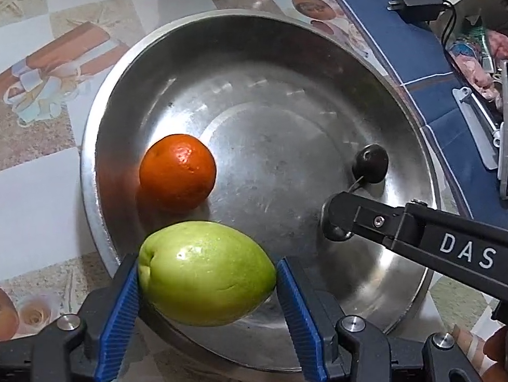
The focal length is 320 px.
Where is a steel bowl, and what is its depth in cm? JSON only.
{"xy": [283, 107], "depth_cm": 21.9}
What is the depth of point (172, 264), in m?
0.104
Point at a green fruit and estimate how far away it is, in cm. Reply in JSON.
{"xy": [205, 274], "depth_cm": 10.3}
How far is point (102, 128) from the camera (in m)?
0.151
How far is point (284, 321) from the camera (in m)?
0.164
